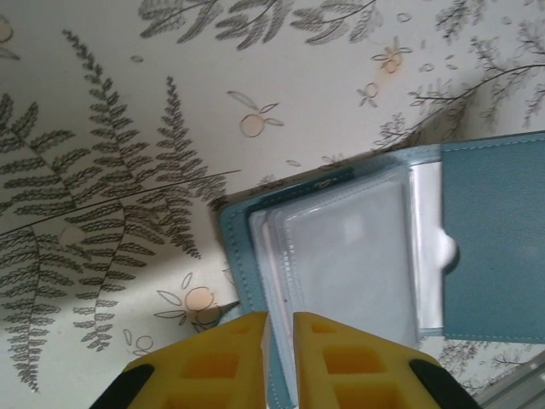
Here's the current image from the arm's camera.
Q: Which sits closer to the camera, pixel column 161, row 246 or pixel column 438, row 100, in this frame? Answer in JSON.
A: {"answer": "pixel column 161, row 246"}
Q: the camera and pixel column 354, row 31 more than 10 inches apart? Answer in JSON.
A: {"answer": false}
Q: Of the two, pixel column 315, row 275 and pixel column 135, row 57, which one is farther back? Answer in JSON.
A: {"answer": "pixel column 315, row 275"}
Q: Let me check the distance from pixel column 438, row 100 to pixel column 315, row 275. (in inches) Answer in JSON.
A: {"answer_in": 3.8}
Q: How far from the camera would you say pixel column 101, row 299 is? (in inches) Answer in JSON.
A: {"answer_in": 4.3}
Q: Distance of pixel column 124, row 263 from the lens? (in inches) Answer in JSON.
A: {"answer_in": 4.4}
